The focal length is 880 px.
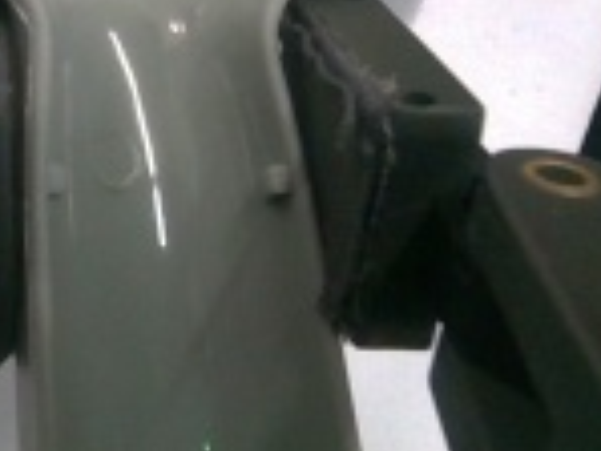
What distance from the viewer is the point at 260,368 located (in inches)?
3.35

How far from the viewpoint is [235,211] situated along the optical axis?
0.09 metres

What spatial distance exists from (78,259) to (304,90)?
0.03 metres

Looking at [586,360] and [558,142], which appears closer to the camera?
[586,360]

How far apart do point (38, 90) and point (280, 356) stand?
0.117 feet

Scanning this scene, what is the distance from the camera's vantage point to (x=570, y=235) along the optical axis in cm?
7.8

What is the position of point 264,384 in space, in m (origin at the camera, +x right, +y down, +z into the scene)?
(-0.004, 0.015, 0.085)

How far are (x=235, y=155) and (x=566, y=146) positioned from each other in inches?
3.90

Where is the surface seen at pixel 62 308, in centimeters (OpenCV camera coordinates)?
(-2.2, 0.8, 8.1)

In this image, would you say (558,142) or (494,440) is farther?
(558,142)

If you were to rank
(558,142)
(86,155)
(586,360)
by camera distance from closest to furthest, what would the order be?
(586,360) → (86,155) → (558,142)

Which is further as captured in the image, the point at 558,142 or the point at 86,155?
the point at 558,142

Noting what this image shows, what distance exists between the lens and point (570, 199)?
0.271ft

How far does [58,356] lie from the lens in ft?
0.26

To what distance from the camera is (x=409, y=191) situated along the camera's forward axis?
0.280 ft

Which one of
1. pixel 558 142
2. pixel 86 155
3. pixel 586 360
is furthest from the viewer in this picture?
pixel 558 142

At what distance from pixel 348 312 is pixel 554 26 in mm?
110

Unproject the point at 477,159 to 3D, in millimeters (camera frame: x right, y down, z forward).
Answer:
(16, -6, 87)

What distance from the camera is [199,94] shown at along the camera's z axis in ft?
0.31

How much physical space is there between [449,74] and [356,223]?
0.02m

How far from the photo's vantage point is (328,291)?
90 millimetres

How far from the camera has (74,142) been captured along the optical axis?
0.09 meters
